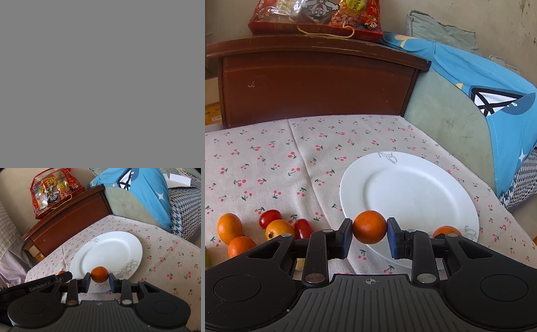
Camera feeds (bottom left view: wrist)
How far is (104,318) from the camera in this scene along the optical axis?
4.3 cm

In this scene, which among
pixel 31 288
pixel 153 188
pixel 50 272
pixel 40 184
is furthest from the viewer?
pixel 40 184

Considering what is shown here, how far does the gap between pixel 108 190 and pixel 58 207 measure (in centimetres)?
23.5

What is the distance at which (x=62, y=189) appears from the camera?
46.5 centimetres

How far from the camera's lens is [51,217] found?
372 millimetres

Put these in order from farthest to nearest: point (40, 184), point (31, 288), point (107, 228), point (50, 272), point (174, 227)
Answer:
point (40, 184) > point (107, 228) > point (50, 272) > point (174, 227) > point (31, 288)

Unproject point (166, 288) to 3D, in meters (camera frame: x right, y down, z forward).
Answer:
(0.117, 0.061, 0.125)

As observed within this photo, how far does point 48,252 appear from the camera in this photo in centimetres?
46.8

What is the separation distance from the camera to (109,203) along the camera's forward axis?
1.433 feet

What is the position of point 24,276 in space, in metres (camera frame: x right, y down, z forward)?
(-0.521, 0.165, 0.484)

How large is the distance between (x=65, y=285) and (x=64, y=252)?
31.2 centimetres

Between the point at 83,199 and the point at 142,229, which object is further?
the point at 83,199

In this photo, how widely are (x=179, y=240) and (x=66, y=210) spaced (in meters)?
0.45

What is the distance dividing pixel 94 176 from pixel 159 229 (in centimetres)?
74.9

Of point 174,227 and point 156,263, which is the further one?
point 174,227

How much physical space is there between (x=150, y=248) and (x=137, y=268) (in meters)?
0.07

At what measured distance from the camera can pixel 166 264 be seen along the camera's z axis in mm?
154

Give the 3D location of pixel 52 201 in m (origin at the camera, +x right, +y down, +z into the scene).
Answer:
(-0.305, -0.339, 0.491)

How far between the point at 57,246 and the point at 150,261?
44.4cm

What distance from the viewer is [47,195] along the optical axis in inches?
17.80

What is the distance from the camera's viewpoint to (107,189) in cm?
35.6

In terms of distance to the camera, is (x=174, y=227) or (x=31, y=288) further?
(x=174, y=227)

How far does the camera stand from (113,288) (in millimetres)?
95
